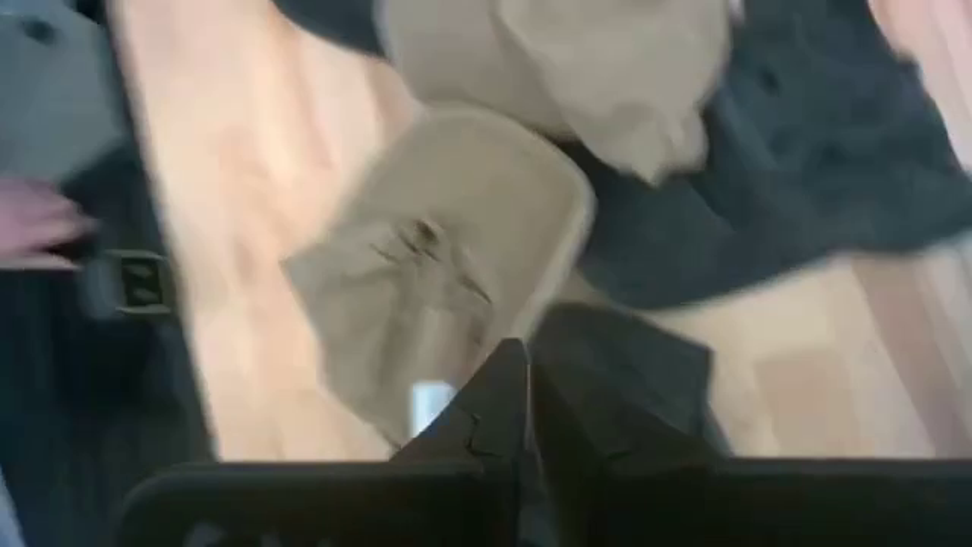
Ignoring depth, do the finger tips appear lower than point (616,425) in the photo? no
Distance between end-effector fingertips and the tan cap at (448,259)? 207 millimeters
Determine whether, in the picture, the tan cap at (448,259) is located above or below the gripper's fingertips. above
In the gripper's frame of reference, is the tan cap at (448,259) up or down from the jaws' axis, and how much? down: 44 millimeters
